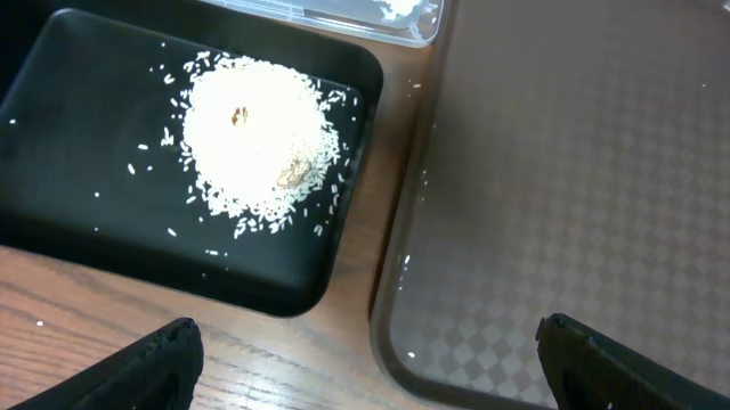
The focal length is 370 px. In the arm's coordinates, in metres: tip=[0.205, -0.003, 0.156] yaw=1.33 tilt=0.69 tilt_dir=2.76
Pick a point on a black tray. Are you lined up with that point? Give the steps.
Black tray: pixel (69, 148)
Going straight down, the gripper lands at: (338, 308)
Error right in the image ≈ -0.193 m
Error up in the image ≈ 0.108 m
Image right, in the arm's axes = (cos(yaw), sin(yaw)) = (cos(1.33), sin(1.33)) = (0.238, 0.971)
Image up, in the arm's axes = (-sin(yaw), cos(yaw)) = (-0.971, 0.238)
Move = error right · image right + error up · image up = -0.193 · (0.238, 0.971) + 0.108 · (-0.971, 0.238) = (-0.151, -0.162) m
Goal = tip + move = (0.205, -0.003) + (-0.151, -0.162) = (0.054, -0.165) m
Length of the move = √((-0.151)² + (-0.162)²) = 0.221 m
Lined up (within 0.02 m)? 0.221 ≥ 0.02, so no
